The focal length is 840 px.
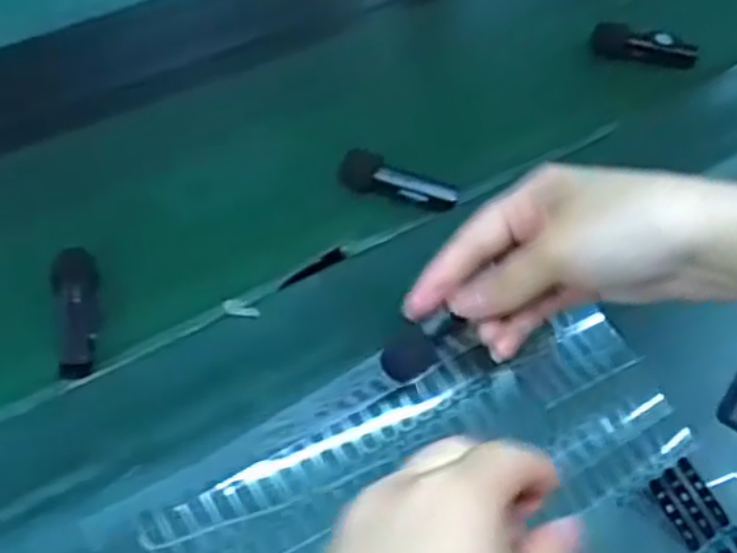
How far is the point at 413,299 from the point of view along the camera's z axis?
339 millimetres

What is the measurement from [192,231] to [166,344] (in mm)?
99

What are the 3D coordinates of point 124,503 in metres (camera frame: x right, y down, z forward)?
(-0.096, 0.089, 0.332)

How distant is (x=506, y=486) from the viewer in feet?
0.731

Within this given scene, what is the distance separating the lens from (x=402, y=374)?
0.363m

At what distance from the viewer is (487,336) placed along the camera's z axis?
1.126ft

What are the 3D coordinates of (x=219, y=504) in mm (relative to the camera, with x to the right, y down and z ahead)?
(-58, 88, 326)

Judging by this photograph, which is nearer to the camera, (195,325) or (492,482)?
(492,482)

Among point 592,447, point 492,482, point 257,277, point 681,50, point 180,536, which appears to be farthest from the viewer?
point 681,50

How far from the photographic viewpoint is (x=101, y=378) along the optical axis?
371 mm

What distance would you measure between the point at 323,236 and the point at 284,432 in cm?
12.8

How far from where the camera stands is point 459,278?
1.110ft

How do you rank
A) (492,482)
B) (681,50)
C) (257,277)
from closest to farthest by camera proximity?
(492,482) < (257,277) < (681,50)

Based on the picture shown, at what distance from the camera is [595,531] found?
34.3cm

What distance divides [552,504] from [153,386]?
178 millimetres

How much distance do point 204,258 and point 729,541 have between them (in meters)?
0.282

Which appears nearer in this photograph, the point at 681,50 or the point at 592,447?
the point at 592,447

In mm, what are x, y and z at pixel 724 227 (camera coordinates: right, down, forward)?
(122, -17, 282)

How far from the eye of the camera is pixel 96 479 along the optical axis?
13.48 inches

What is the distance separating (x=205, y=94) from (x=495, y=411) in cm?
32.3

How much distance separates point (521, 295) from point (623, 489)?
0.102 metres

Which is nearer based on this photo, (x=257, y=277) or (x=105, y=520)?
(x=105, y=520)

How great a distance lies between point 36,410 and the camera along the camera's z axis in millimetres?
363
